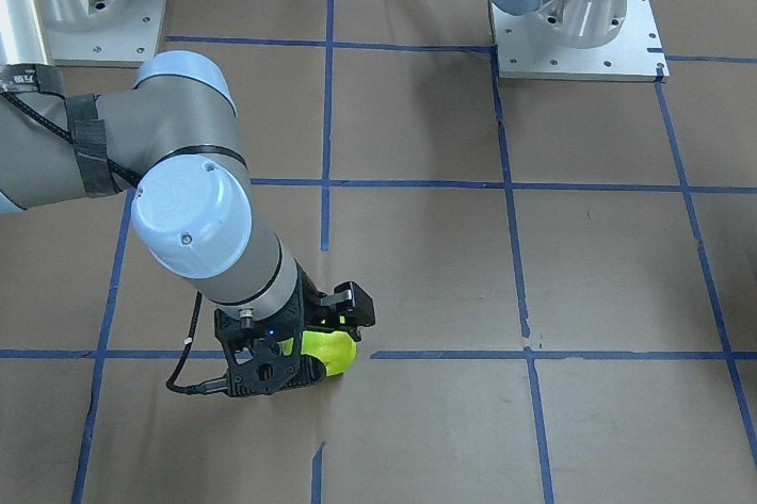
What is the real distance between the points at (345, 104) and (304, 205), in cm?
17.5
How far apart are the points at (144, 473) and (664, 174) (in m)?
0.75
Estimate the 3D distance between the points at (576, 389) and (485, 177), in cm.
30.3
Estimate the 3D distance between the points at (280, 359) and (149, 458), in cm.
27.6
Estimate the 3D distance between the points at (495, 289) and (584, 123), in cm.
30.1
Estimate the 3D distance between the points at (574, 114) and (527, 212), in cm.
18.7
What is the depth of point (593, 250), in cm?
93.9
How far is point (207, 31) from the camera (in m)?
1.09
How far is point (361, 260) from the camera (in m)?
0.92
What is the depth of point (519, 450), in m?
0.81
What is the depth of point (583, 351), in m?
0.87
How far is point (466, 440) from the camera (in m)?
0.81
